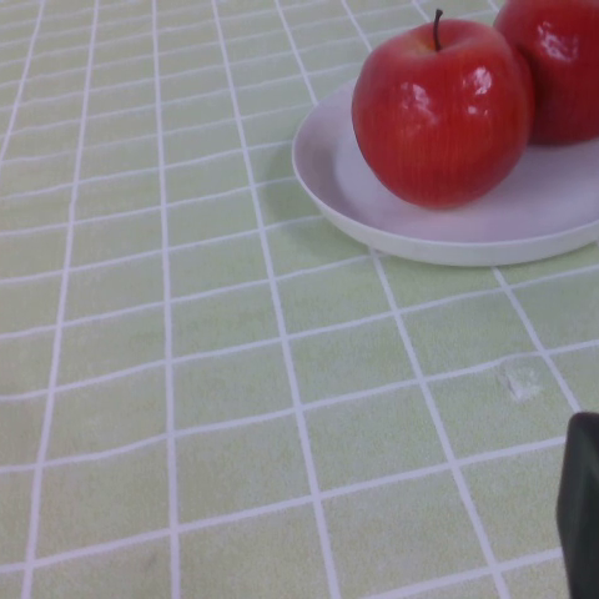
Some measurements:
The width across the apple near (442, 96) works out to 7.9 centimeters.
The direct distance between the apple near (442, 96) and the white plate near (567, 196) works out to 8.9 centimeters.
